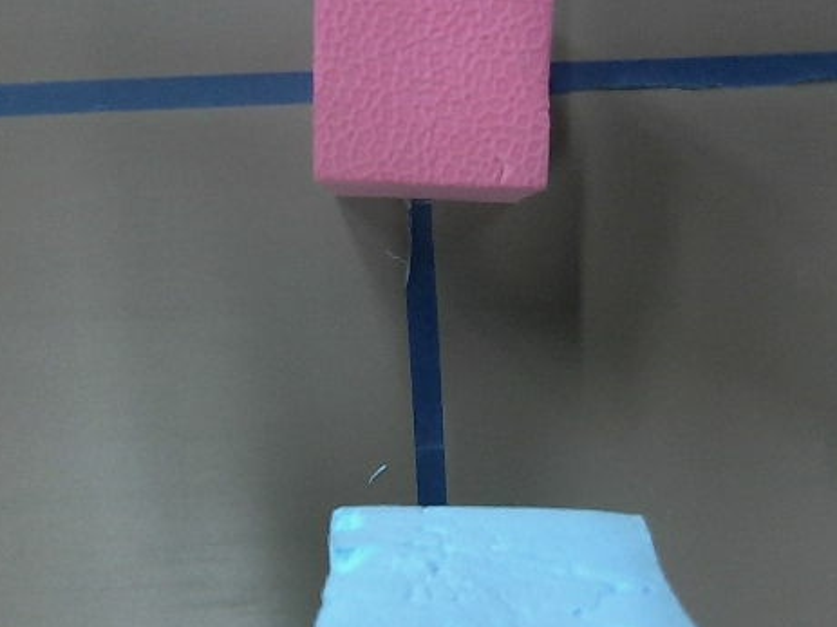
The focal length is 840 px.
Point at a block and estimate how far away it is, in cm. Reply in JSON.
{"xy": [431, 24], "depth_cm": 20.4}
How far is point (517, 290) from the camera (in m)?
0.27
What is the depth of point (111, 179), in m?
0.26
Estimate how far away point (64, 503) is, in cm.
27.7
